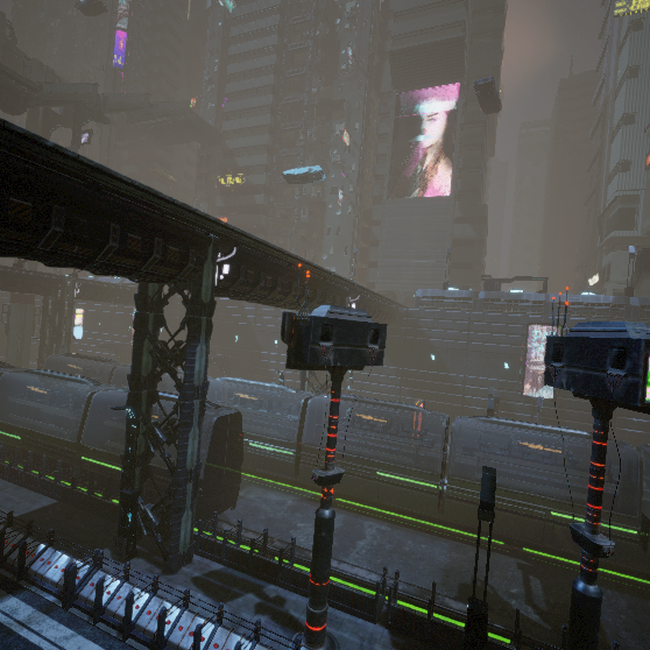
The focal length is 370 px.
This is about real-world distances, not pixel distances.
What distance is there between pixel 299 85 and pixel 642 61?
45.8 m

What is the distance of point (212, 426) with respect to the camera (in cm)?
1657

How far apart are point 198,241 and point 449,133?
66776 millimetres

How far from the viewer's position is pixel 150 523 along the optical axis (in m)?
13.7

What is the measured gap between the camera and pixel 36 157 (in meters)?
8.43

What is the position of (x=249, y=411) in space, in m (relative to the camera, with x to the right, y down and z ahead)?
(-4.70, 5.51, 23.70)

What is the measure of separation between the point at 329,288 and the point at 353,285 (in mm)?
3417

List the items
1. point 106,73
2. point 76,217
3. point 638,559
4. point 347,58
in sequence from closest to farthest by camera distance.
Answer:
1. point 76,217
2. point 638,559
3. point 347,58
4. point 106,73

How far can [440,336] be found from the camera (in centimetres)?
3557

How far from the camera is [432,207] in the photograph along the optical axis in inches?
1873

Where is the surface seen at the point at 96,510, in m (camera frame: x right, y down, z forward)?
(-10.03, 8.19, 16.72)

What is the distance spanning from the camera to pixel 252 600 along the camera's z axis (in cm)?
1206

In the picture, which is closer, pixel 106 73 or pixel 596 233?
pixel 596 233

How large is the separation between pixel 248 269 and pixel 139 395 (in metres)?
6.46

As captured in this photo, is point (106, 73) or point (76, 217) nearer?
point (76, 217)

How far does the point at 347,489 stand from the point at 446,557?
6.01 metres

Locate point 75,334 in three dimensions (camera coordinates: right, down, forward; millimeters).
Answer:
(-25556, 1064, 39560)

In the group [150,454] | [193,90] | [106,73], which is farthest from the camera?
[193,90]

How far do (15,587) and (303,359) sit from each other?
12.2 metres

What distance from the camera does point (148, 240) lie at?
35.9ft

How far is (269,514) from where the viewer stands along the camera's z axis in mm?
19925

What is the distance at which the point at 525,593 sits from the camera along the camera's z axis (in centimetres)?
1469

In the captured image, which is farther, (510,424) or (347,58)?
(347,58)
